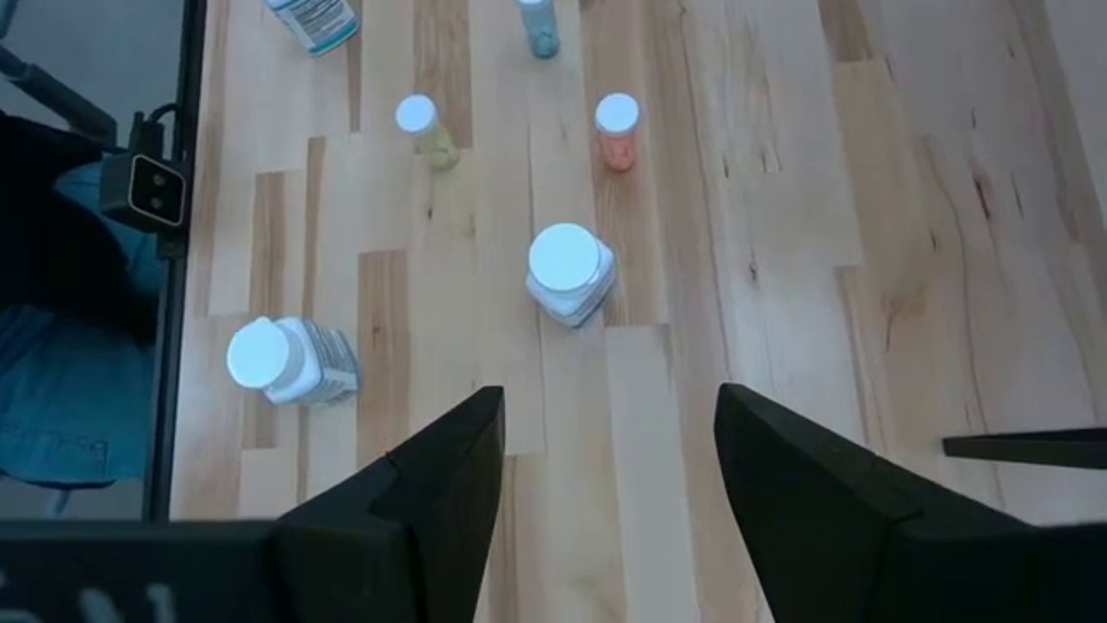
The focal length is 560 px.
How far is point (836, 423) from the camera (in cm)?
34.9
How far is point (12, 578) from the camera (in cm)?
3.6
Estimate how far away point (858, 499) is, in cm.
6.3
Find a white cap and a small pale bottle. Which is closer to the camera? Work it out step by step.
White cap: pixel (563, 248), depth ≈ 31.0 cm
Small pale bottle: pixel (417, 113), depth ≈ 36.4 cm
Comparison: 31.0 < 36.4
Answer: white cap
